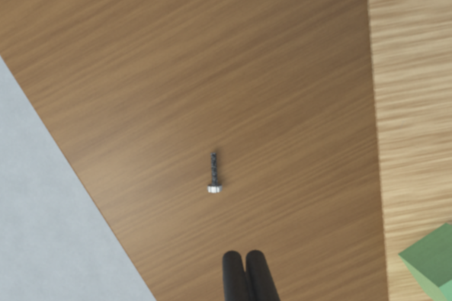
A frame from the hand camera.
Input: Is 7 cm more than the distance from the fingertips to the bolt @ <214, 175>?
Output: Nope.
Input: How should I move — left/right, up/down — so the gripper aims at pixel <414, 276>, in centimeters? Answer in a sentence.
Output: The horizontal and vertical correction to target pixel <414, 276> is 13.3 cm right and 7.6 cm down.
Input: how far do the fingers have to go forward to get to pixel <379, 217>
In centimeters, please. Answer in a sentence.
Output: Projected onto the approach axis, the distance from the fingertips to pixel <379, 217> comes to 10.9 cm.
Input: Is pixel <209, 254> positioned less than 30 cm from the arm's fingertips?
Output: Yep.
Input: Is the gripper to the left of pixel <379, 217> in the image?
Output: Yep.
